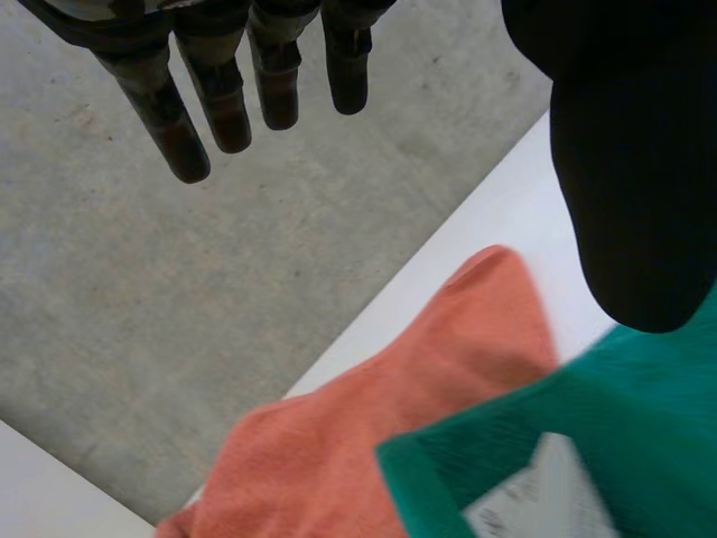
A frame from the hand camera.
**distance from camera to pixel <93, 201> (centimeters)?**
52.0 centimetres

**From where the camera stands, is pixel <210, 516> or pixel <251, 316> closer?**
Pixel <210, 516>

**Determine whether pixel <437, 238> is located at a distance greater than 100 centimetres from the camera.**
No

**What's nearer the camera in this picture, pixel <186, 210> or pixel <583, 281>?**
Pixel <583, 281>

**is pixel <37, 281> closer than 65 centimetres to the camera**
Yes

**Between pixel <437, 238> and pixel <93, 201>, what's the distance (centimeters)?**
42.9 centimetres

